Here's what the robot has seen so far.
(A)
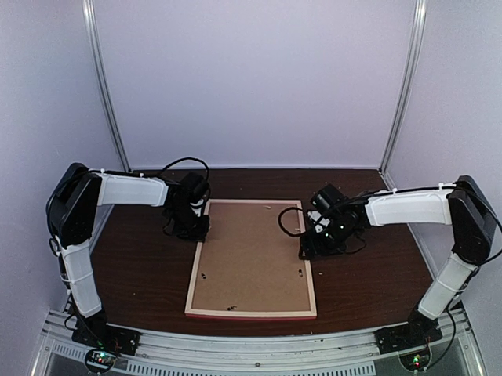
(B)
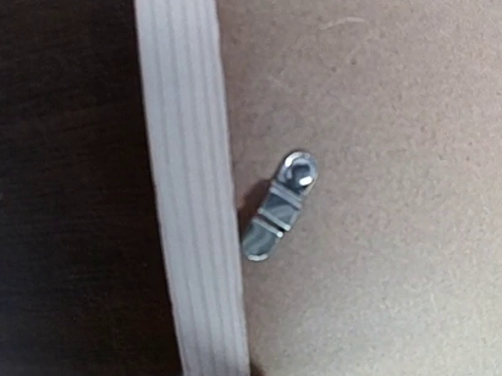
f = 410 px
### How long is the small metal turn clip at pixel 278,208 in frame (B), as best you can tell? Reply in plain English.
I make the small metal turn clip at pixel 278,208 in frame (B) about 2.6 centimeters.

